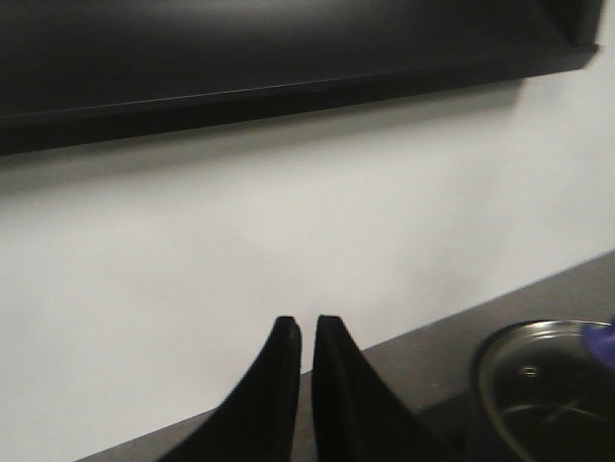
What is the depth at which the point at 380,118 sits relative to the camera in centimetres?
45.1

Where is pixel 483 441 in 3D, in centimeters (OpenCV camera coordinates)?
(11.1, 13.3, 31.7)

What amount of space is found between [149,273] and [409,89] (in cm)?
25.4

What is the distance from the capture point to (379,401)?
0.243 feet

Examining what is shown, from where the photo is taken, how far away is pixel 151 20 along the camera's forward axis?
29.9 cm

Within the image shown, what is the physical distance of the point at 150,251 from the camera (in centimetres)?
39.0

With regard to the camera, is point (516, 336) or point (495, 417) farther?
point (516, 336)

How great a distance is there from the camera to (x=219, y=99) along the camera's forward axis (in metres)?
0.30

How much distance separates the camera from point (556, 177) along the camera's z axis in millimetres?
609

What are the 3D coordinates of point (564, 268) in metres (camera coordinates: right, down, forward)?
(0.364, 0.053, 0.700)

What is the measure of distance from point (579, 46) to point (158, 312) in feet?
1.47

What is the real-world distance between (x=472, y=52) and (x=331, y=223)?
7.60 inches

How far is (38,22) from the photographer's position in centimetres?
27.7

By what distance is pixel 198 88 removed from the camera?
0.30m

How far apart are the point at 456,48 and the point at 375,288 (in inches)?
10.30

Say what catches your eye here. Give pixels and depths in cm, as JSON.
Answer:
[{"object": "white wall", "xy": [289, 223], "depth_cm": 44.8}, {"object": "lid", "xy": [551, 392], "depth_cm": 35.7}, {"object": "dark shelf", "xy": [289, 54], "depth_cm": 32.6}]

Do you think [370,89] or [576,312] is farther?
[576,312]

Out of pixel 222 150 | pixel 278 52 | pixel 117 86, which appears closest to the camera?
pixel 117 86
